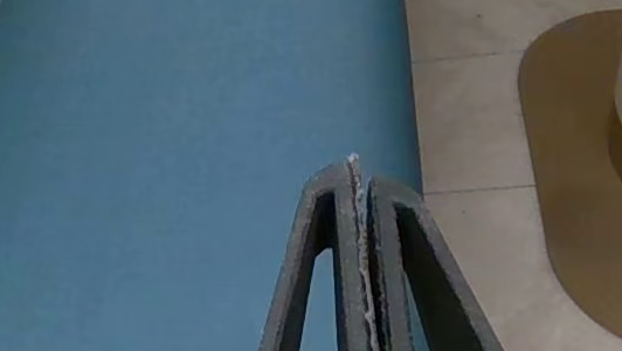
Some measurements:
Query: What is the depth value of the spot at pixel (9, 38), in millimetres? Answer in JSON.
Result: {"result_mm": 982}
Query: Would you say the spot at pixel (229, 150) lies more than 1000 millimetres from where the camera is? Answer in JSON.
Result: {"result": false}
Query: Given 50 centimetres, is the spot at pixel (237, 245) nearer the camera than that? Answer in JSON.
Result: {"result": false}
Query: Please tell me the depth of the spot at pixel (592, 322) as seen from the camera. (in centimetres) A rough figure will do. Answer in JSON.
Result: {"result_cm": 104}
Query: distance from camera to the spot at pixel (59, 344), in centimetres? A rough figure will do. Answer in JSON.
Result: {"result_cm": 66}
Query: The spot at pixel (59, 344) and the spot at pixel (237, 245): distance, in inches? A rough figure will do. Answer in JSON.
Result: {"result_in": 7}
